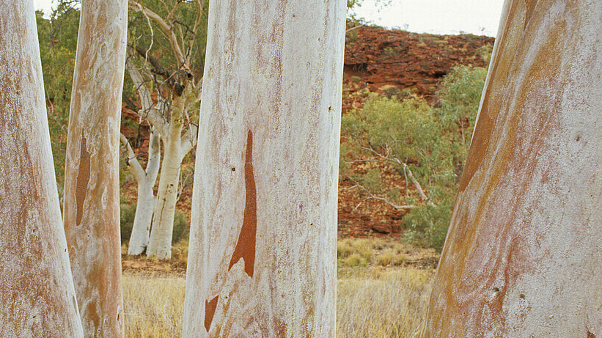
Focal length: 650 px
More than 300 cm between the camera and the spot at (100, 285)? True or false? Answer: False
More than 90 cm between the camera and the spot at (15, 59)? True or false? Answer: True
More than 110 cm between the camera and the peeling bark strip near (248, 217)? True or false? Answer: True
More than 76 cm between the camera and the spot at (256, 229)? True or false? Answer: True
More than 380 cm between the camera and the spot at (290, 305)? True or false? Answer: False
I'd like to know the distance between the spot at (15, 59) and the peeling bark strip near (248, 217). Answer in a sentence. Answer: The real-world distance between the spot at (15, 59) and the peeling bark strip near (248, 217) is approximately 68.4 cm.
